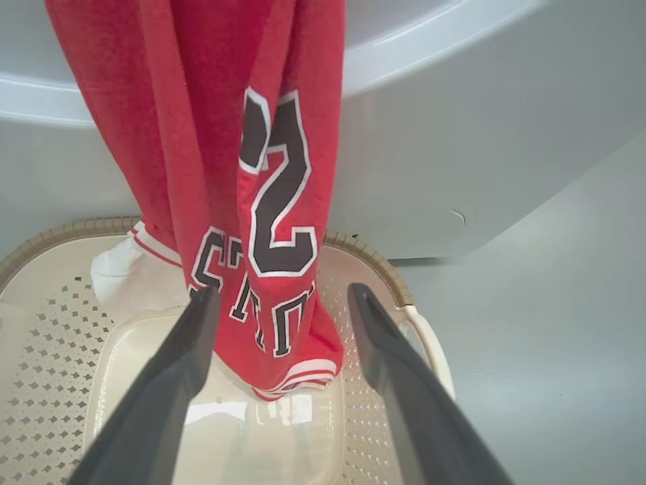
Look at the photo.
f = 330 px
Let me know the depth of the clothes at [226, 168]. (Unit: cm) 13.9
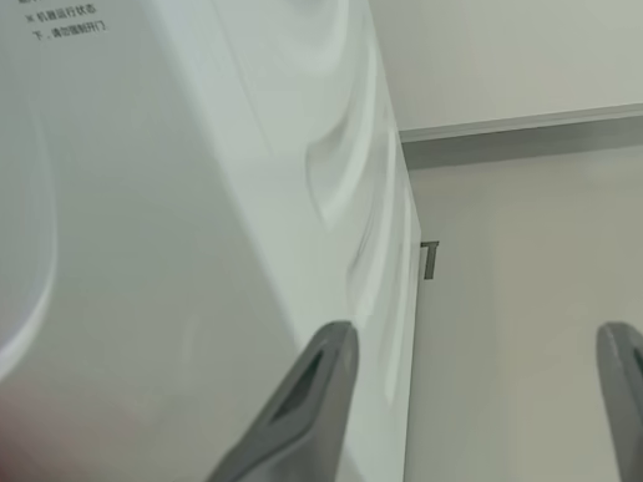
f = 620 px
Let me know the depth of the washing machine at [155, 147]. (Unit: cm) 29.2
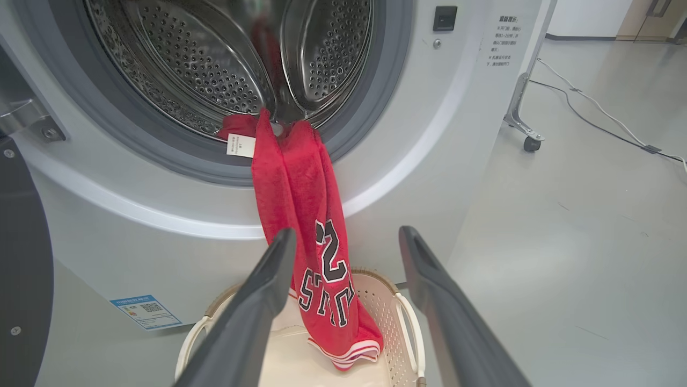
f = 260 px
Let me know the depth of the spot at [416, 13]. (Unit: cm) 23.5
